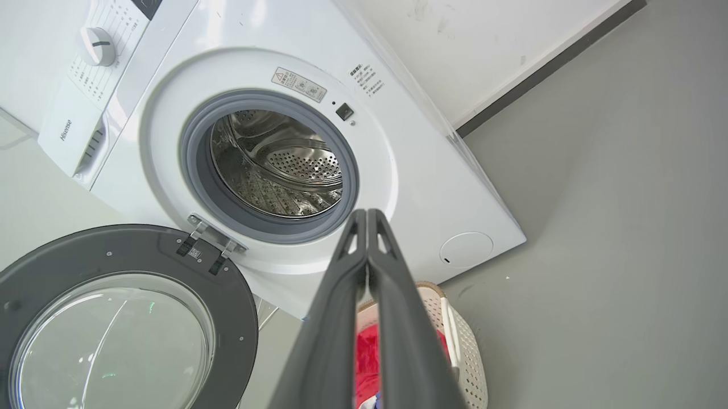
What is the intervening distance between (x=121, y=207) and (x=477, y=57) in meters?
1.067

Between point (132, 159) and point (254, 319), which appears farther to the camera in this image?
point (254, 319)

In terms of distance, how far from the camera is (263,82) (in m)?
0.436

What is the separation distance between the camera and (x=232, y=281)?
2.026 feet

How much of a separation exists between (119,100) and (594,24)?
1.243m

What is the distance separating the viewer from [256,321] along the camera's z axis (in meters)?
0.636

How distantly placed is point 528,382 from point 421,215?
0.337 meters

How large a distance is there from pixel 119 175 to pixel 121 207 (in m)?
0.083

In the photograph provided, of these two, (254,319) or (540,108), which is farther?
(540,108)

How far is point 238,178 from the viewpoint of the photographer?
0.850 m

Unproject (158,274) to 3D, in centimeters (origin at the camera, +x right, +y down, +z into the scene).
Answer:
(-39.0, 14.0, 53.4)

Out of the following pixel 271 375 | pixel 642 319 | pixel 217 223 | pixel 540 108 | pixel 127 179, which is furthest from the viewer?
pixel 271 375

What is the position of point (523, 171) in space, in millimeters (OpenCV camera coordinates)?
(444, -83, 765)

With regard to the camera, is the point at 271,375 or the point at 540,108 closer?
the point at 540,108

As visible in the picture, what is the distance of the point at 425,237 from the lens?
59.1cm

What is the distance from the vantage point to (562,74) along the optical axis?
897mm

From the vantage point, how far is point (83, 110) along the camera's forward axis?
0.464 metres

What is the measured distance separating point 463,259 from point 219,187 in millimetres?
566

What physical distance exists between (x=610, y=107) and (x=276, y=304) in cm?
99.7

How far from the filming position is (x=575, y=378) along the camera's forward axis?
422 millimetres

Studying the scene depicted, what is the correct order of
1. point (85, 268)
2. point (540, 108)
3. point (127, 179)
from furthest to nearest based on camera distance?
point (540, 108)
point (127, 179)
point (85, 268)

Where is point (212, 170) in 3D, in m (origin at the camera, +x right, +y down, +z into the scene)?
(-0.322, -0.068, 0.610)

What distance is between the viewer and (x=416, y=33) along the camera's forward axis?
897 mm
